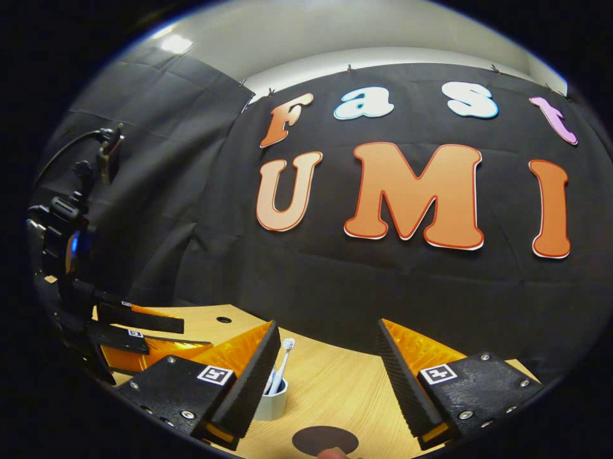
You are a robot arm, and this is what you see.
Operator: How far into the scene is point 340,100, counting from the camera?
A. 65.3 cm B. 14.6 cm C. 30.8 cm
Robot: A
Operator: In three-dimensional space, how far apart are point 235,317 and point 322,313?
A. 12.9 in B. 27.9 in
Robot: A
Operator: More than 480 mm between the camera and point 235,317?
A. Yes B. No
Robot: A
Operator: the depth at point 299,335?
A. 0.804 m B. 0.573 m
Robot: B
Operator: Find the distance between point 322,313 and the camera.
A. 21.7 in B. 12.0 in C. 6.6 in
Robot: A
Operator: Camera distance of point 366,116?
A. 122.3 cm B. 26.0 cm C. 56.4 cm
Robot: C
